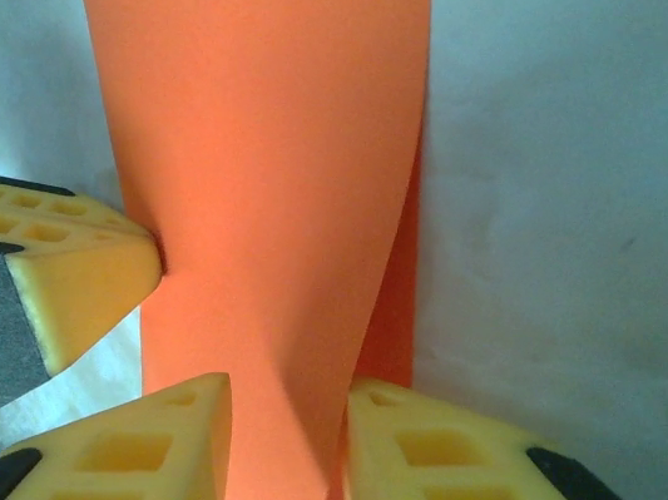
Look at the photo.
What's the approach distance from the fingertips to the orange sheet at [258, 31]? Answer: ~3.5 cm
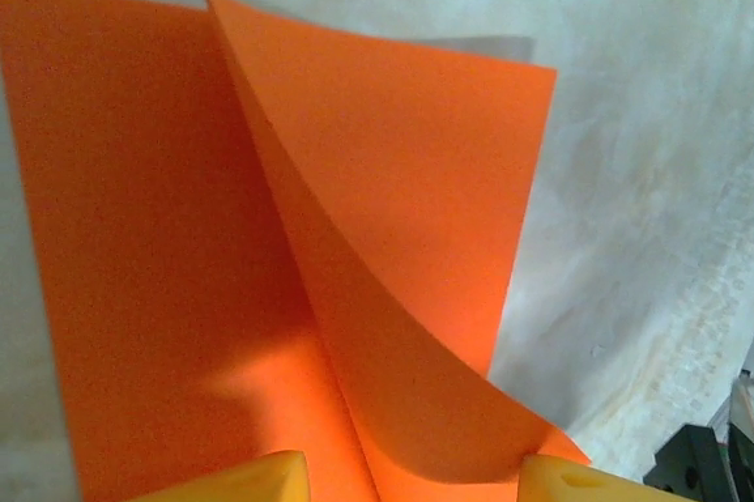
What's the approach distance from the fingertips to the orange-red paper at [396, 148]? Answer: ~2.5 cm
